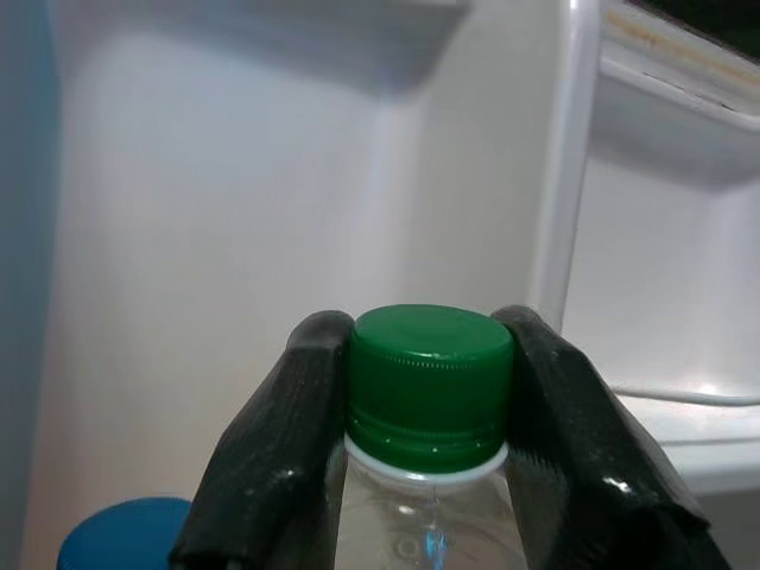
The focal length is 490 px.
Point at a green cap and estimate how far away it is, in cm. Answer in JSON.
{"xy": [429, 365], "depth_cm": 6.9}
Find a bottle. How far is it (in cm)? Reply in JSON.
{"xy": [449, 347], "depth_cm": 7.2}
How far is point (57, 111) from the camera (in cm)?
11.5
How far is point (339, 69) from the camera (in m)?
0.141
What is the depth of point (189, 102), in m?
0.128
